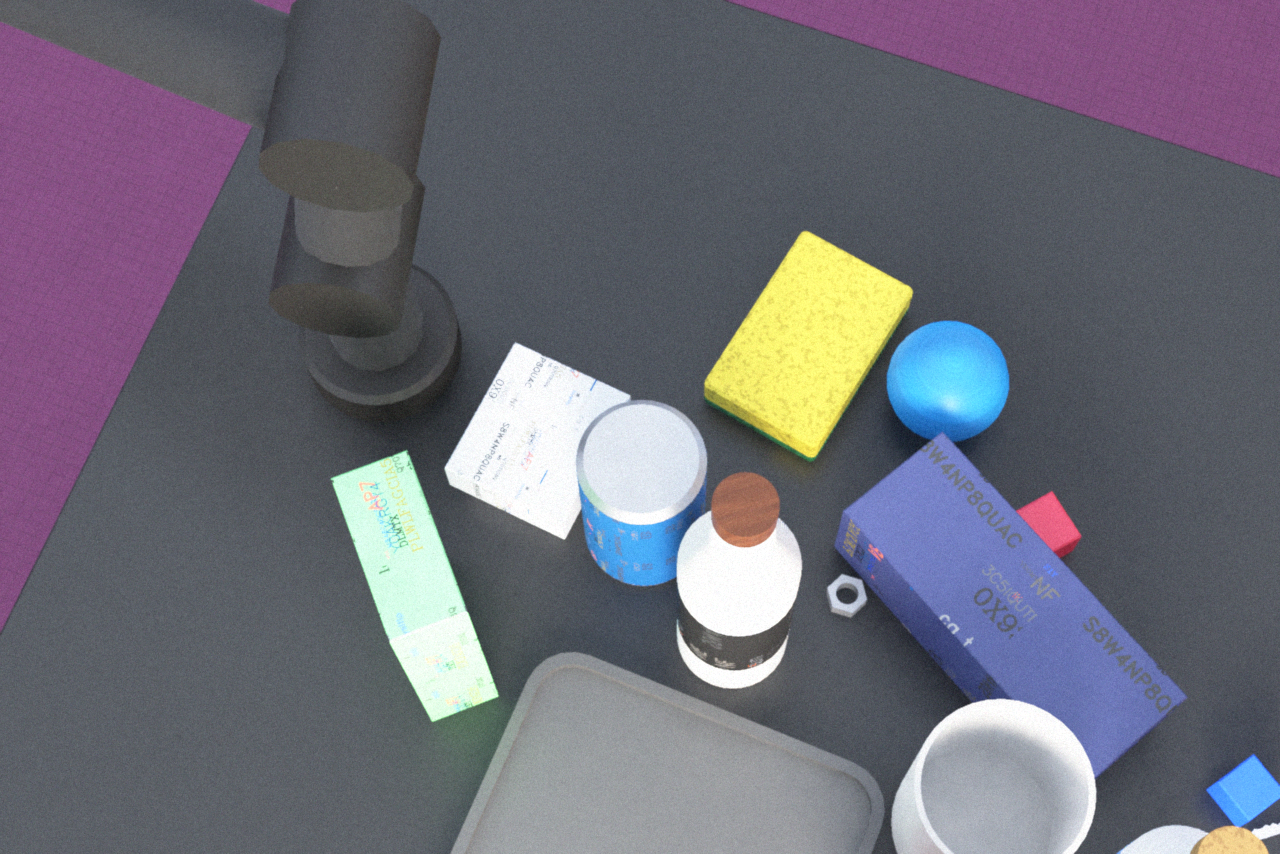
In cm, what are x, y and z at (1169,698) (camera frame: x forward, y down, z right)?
(103.6, 13.7, 26.7)

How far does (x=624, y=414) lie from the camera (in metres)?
1.034

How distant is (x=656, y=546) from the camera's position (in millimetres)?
1058

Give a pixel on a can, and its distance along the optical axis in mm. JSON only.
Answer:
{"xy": [640, 488], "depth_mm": 1021}

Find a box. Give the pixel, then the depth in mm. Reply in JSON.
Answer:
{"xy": [414, 585], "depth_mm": 949}

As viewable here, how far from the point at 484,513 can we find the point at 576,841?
0.623 ft

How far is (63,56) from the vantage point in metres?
2.167

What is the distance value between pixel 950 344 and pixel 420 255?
31.6 cm

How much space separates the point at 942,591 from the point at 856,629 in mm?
77

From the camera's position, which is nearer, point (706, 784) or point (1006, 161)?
point (706, 784)

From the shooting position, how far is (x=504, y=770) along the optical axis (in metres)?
1.093

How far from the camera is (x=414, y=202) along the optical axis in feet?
3.417

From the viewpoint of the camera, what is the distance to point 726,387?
44.87 inches

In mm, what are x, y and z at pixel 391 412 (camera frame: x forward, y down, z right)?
(1149, -8, -139)

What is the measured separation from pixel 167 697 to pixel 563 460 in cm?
25.0

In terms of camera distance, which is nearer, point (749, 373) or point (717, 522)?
point (717, 522)

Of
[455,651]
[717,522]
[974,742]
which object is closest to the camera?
[717,522]

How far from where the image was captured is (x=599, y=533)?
106.3cm

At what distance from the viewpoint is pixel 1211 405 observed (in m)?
1.161
